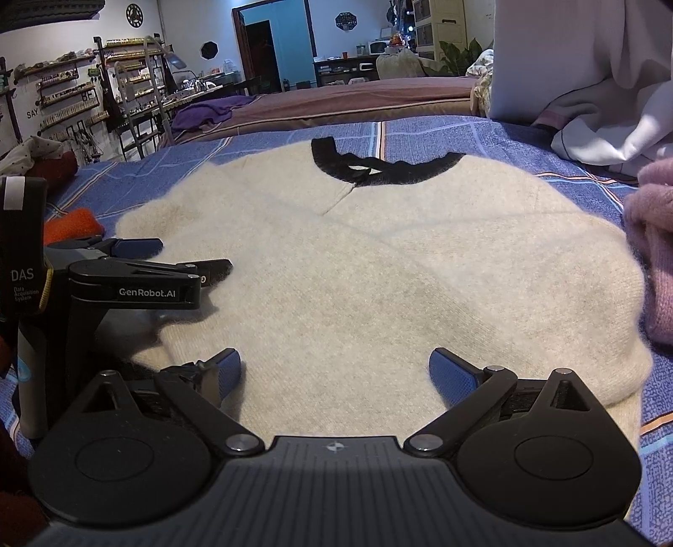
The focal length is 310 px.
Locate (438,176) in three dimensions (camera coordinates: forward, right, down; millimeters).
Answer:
(323, 110, -112)

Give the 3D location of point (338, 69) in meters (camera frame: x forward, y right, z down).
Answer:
(3.998, -0.014, -3.144)

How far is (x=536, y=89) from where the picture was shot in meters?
0.347

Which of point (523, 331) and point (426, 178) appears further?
point (426, 178)

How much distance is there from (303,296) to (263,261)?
48mm

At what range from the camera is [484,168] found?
305 millimetres

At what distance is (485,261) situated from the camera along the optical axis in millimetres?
191

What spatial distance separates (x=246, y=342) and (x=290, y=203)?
199 mm

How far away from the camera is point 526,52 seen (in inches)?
11.46

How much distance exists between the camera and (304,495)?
0.043m

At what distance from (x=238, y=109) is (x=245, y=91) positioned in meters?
3.324

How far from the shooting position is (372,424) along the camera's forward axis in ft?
0.405

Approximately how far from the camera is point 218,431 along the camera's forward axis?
59 millimetres

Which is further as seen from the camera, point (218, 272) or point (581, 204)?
point (581, 204)

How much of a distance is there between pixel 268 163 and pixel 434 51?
235.4 cm

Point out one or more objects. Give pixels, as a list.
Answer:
- pink knit garment (652, 253)

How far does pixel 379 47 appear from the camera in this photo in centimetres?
367.9

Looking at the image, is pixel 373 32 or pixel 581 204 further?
pixel 373 32
